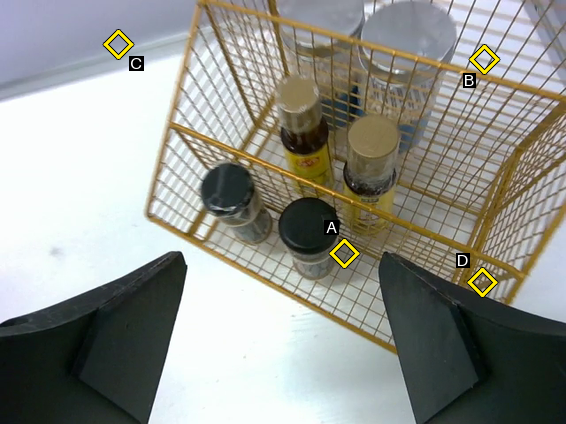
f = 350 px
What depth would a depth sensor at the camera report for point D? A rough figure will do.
25 cm
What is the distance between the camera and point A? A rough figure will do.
36 cm
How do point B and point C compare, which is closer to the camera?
point B
